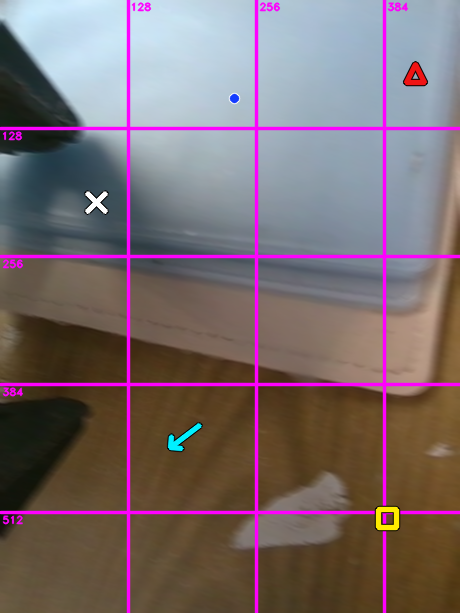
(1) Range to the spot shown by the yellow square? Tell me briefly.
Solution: Roughly 0.087 metres from the viewpoint.
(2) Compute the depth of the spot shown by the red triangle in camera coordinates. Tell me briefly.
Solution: That's 0.089 metres.
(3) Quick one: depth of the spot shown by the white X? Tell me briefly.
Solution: About 0.100 metres from the camera.
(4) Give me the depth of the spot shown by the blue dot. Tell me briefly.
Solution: Somewhere near 0.094 metres.
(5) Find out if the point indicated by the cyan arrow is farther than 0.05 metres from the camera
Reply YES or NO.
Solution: YES
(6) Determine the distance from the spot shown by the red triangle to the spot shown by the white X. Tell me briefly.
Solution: The distance is about 0.068 metres.
